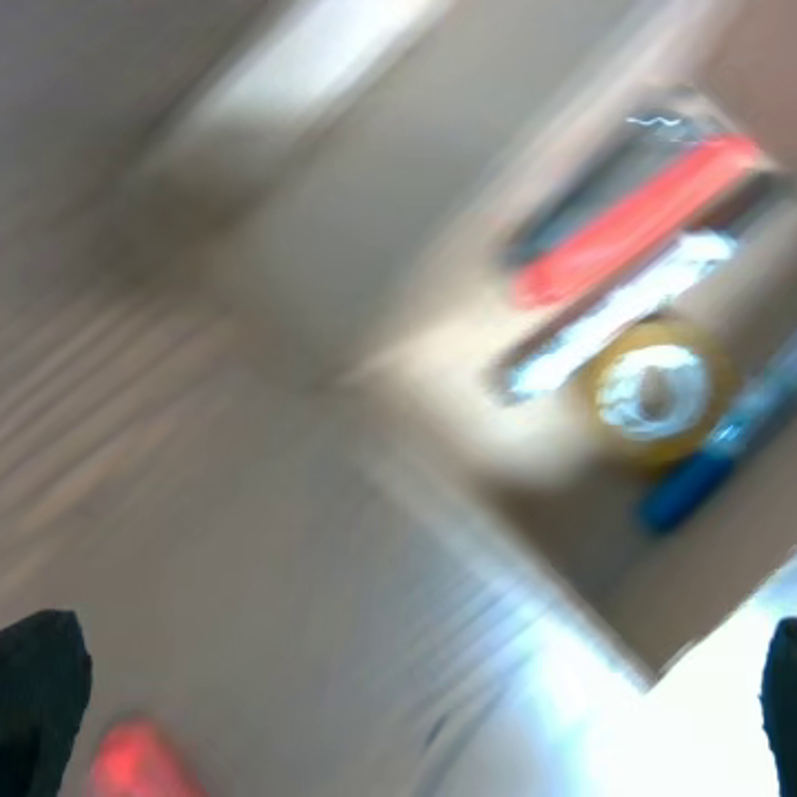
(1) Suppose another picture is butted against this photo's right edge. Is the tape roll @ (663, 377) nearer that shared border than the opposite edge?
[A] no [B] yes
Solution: B
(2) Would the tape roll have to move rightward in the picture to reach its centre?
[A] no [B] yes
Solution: A
